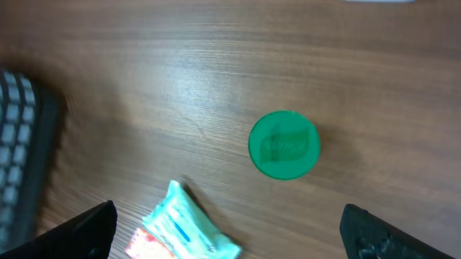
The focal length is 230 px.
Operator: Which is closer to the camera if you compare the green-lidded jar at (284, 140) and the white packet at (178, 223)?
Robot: The green-lidded jar.
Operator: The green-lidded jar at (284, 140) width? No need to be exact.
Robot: 6 cm.
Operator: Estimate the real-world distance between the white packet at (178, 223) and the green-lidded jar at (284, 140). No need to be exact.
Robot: 18 cm.
